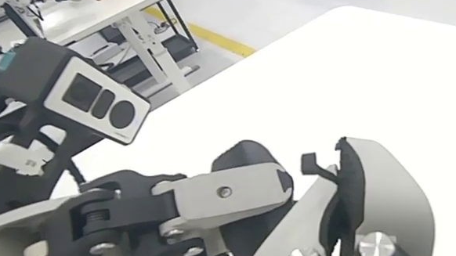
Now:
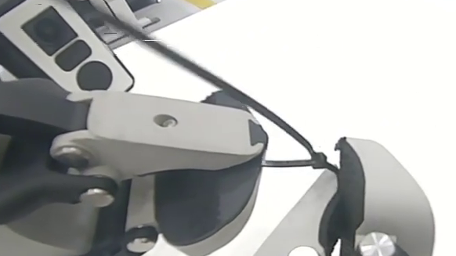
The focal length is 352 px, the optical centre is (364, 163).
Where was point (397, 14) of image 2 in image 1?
[416, 48]
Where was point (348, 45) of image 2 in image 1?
[372, 82]
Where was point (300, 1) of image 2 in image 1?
[325, 44]
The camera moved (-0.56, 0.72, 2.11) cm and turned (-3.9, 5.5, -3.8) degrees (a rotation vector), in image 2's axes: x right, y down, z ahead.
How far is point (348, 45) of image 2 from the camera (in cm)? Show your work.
Match in image 1: (372, 82)
Lens distortion: small
Without the rotation = (372, 82) rotated by (3.9, -5.5, 3.8) degrees = (344, 56)
Parallax in y = 56 − 45 = 11 px
Pixels from centre = 56 − 163 = -107 px
Depth = (focal length × move down − pixels from centre × move ahead) ÷ parallax = (352 × 0.72 − (-107) × 2.11) ÷ 11 = (253.44 − (-225.77)) ÷ 11 = 479.21 ÷ 11 = 43.6 cm
